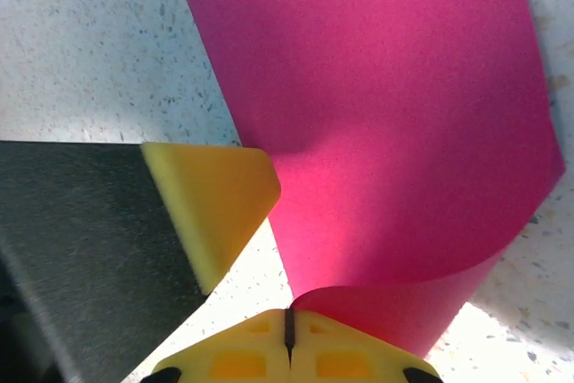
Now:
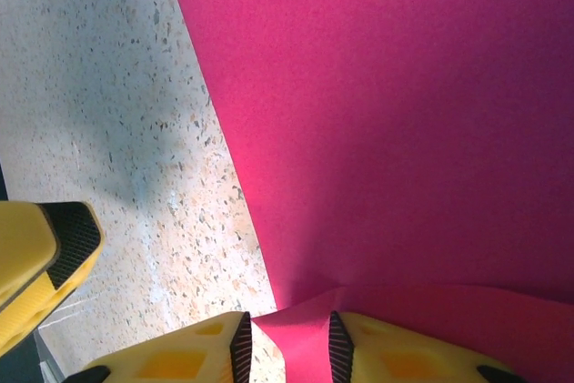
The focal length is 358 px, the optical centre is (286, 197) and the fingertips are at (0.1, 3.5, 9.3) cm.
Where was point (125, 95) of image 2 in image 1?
[135, 78]
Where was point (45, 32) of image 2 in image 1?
[54, 31]
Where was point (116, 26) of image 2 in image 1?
[126, 20]
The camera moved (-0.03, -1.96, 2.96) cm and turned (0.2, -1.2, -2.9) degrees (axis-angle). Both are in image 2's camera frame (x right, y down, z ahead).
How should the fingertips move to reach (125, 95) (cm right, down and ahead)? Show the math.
In image 1: (135, 78)
Lens distortion: small
Corrected for the turn = (135, 78) rotated by (-0.2, 1.2, 2.9) degrees = (150, 73)
Disparity in x = 150 - 125 = 25 px
Pixels from centre = 150 - 286 = -136 px
Depth = (focal length × move right - pixels from centre × move ahead) / disparity = (358 × (-0.03) - (-136) × 2.96) / 25 = (-10.74 - (-402.56)) / 25 = 391.82 / 25 = 15.7 cm
Right of the camera = (x - centre x) × depth / focal length = (125 - 286) × 15.7 / 358 = -7.1 cm
Down from the camera = (y - centre y) × depth / focal length = (95 - 197) × 15.7 / 358 = -4.5 cm
From the fingertips = (right, down, depth) - fingertips = (-7.1, -4.5, 15.7) - (0.1, 3.5, 9.3) = (-7.2, -8.0, 6.4) cm
Between the fingers? no
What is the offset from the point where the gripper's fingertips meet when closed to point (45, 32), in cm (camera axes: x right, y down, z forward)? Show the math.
In image 1: (54, 31)
Lens distortion: small
Corrected for the turn = (54, 31) rotated by (-0.2, 1.2, 2.9) degrees = (73, 23)
Disparity in x = 73 - 45 = 28 px
Pixels from centre = 73 - 286 = -213 px
Depth = (focal length × move right - pixels from centre × move ahead) / disparity = (358 × (-0.03) - (-213) × 2.96) / 28 = (-10.74 - (-630.48)) / 28 = 619.74 / 28 = 22.1 cm
Right of the camera ≈ -15.1 cm
Down from the camera ≈ -10.4 cm
From the fingertips = (right, down, depth) - fingertips = (-15.1, -10.4, 22.1) - (0.1, 3.5, 9.3) = (-15.2, -13.9, 12.8) cm
Between the fingers? no
